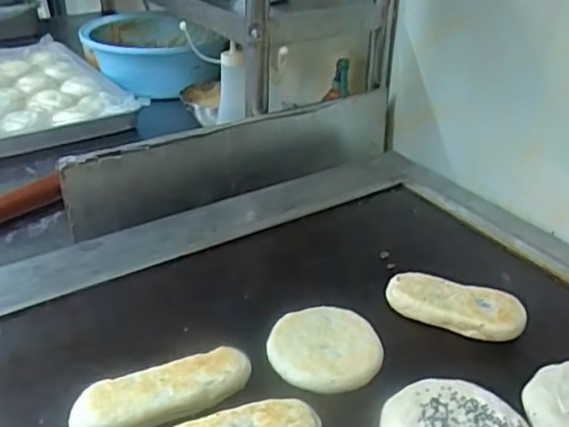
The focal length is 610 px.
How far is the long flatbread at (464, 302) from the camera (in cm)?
66.2
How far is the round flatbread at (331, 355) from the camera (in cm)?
60.7
